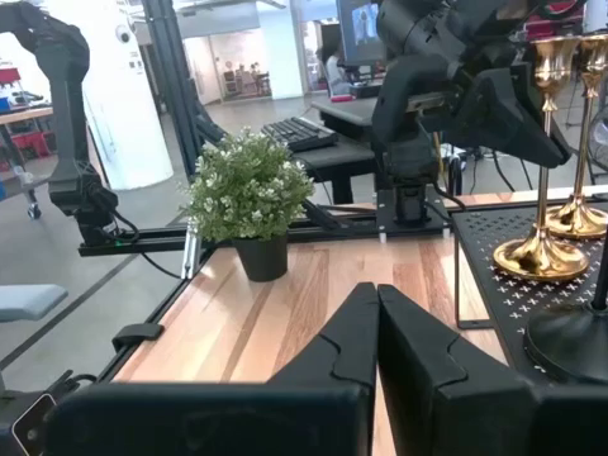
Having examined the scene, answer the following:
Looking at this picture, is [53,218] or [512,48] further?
[53,218]

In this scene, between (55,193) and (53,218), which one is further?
(53,218)

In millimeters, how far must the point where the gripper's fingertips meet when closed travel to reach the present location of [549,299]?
225

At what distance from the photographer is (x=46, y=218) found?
3986 mm

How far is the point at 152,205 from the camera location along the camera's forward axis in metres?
3.479

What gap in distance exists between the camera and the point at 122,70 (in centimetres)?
363.7

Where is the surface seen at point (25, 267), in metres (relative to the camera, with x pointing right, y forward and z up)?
(-1.903, 2.973, -0.275)

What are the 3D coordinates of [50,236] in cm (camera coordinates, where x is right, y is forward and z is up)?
(-204.8, 349.3, -6.8)

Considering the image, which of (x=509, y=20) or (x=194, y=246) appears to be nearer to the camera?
(x=509, y=20)

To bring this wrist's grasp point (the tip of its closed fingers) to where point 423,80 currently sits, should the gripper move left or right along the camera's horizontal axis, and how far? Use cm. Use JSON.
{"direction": "right", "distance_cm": 6.3}

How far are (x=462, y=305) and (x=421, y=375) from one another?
48.4cm

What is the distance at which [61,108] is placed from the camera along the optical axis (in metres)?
0.751

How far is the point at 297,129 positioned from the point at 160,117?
124.85 inches

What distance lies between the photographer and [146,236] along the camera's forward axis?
2.790ft

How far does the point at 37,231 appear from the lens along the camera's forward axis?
144.55 inches

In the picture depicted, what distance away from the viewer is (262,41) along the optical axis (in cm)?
466.0

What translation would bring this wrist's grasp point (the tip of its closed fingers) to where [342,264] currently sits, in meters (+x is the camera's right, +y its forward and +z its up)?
(0.044, 0.553, -0.039)

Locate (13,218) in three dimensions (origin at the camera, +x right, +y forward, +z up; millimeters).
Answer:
(-2751, 4123, 89)

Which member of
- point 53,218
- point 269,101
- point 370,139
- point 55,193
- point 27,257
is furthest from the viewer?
point 269,101

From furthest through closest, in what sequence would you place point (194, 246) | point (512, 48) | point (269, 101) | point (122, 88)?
1. point (269, 101)
2. point (122, 88)
3. point (194, 246)
4. point (512, 48)

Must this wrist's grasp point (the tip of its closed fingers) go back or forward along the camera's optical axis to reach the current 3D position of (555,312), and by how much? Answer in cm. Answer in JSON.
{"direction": "forward", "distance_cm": 12.7}

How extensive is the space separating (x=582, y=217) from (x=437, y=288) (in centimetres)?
23.3

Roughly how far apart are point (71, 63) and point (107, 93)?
10.872 feet

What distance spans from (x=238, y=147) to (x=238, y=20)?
15.126ft

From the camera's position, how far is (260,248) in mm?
613

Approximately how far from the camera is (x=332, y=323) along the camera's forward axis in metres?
0.079

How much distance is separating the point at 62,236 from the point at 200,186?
11.158 feet
